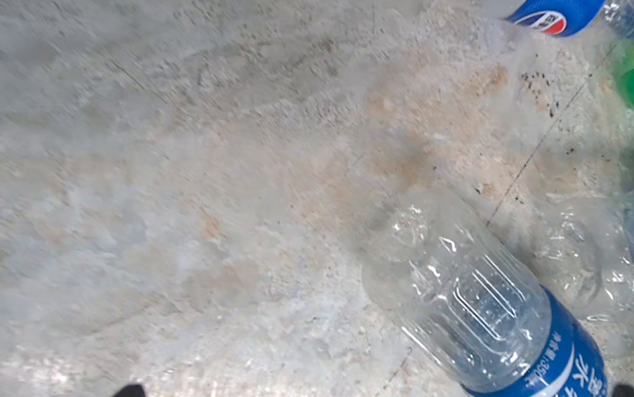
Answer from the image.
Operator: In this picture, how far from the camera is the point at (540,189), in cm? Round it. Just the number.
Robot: 27
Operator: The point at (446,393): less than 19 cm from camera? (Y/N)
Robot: N
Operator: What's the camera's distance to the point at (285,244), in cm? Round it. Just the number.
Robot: 25
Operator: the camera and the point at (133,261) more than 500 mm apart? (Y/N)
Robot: N
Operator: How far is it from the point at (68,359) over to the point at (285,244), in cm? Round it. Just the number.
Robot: 10
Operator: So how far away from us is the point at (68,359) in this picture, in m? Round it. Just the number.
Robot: 0.23
